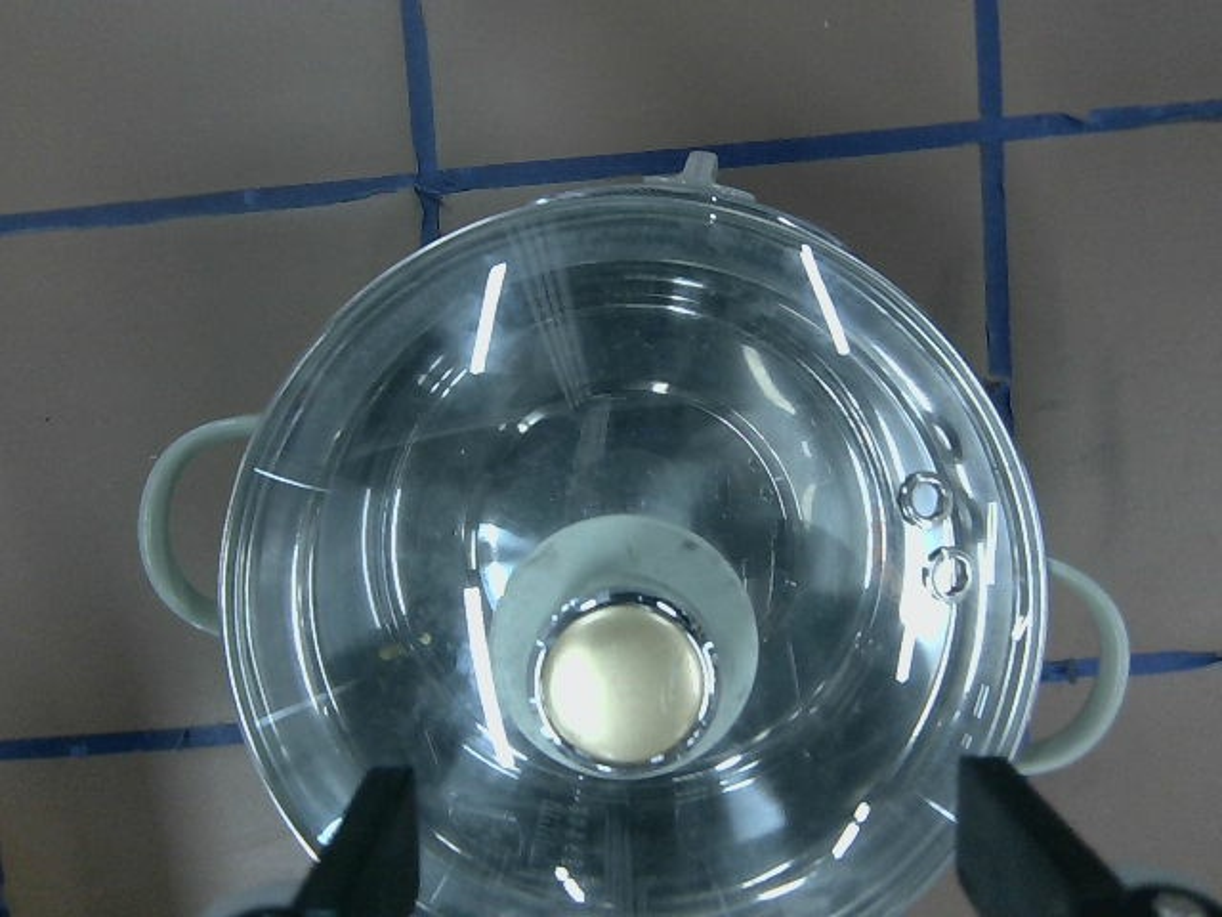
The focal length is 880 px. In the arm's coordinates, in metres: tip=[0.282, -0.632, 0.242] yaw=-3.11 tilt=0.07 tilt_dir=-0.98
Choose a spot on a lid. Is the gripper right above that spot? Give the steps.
Lid: at (634, 533)
Where the gripper would land: (675, 709)
Gap right in the image ≈ -0.009 m
Gap up in the image ≈ 0.036 m
Image right, in the arm's axes = (cos(yaw), sin(yaw)) = (cos(-3.11), sin(-3.11)) = (-1.000, -0.032)
Image up, in the arm's axes = (-sin(yaw), cos(yaw)) = (0.032, -1.000)
Move = gap right · image right + gap up · image up = -0.009 · (-1.000, -0.032) + 0.036 · (0.032, -1.000) = (0.010, -0.036) m
Target = tip + move = (0.282, -0.632) + (0.010, -0.036) = (0.292, -0.668) m
Distance to move = √(0.010² + (-0.036)²) = 0.037 m
Lined up (within 0.02 m)? 0.037 ≥ 0.02, so no
